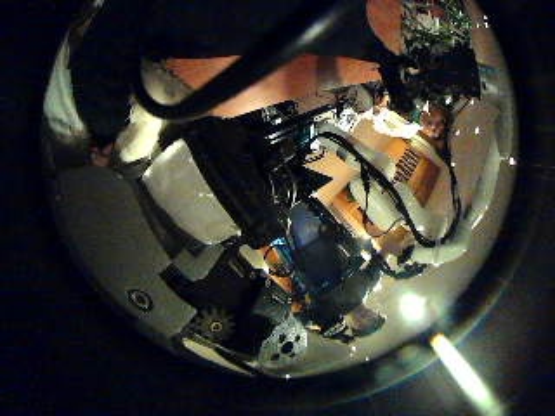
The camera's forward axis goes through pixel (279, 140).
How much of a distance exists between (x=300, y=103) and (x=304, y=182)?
40.53 inches

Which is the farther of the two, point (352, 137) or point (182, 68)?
point (352, 137)

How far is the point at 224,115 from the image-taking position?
0.26 metres

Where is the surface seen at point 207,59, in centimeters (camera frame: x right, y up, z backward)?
(-12.3, 13.8, -18.4)

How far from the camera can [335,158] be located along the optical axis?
246.6 centimetres

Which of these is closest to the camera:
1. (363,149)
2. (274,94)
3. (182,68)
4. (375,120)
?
(182,68)

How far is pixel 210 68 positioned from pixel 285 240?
868 mm

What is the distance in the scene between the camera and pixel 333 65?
1.047 ft

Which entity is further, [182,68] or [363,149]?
[363,149]

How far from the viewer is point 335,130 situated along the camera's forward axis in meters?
0.47

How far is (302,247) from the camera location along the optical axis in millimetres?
629

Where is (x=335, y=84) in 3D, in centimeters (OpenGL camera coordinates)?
(17.1, 17.2, -36.3)

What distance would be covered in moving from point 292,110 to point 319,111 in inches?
4.21

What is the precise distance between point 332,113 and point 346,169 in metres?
3.18

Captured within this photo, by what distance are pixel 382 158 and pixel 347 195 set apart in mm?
4728

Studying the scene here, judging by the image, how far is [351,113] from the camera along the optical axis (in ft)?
5.07

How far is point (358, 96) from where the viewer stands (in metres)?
0.81

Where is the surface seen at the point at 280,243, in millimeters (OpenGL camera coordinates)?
(4, -609, -648)

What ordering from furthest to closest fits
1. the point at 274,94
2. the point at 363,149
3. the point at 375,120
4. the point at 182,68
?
1. the point at 375,120
2. the point at 363,149
3. the point at 274,94
4. the point at 182,68

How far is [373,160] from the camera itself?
33.0cm

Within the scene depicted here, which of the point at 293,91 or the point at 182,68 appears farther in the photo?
the point at 293,91

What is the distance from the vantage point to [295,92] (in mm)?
314

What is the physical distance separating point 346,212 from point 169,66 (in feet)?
17.25
